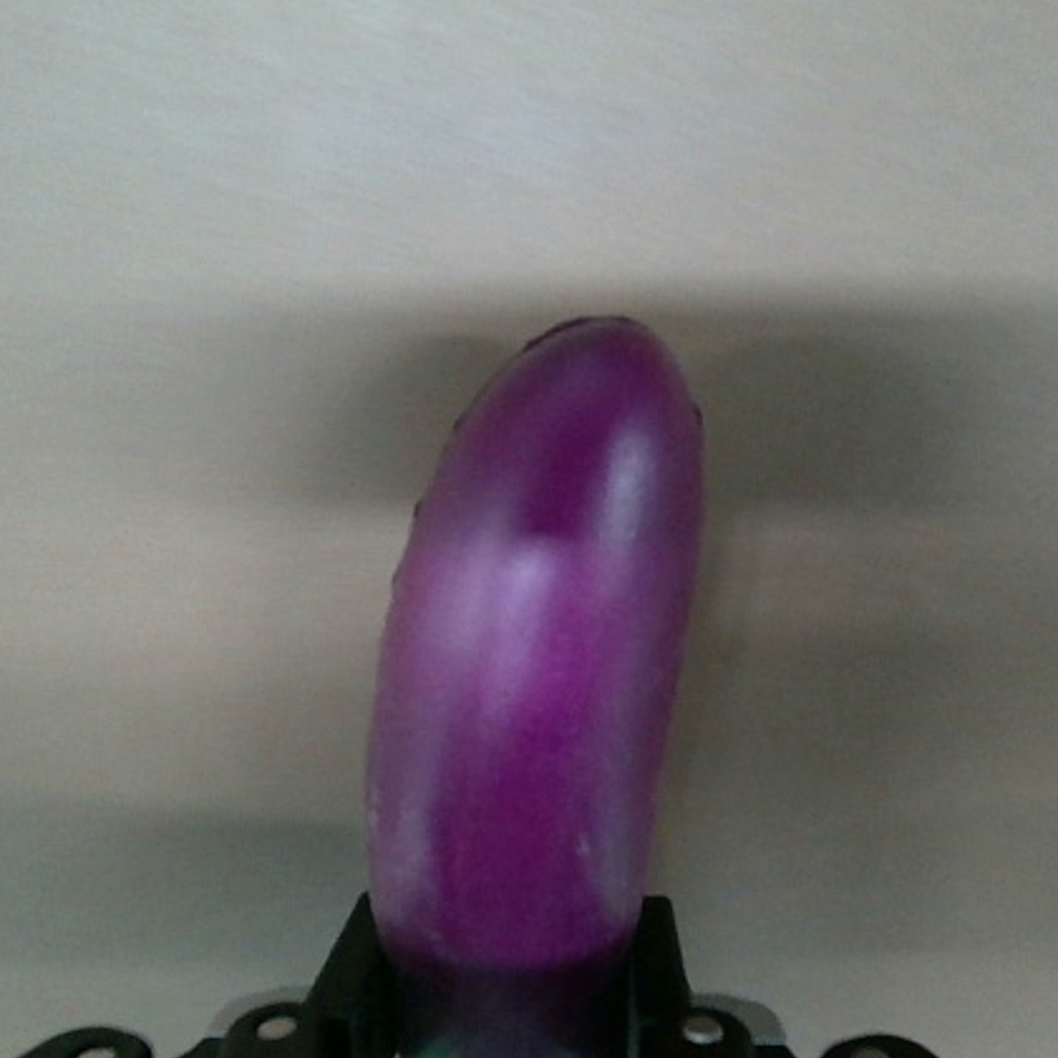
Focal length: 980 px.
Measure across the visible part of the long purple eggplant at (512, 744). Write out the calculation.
Physical span ~ 3.4 cm
Edge pixels: (373, 726), (658, 763)
Span in the image = sqrt((658 - 373)**2 + (763 - 726)**2) = 287 px
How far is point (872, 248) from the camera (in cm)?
13.6
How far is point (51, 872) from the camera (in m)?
0.173
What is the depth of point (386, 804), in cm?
11.7
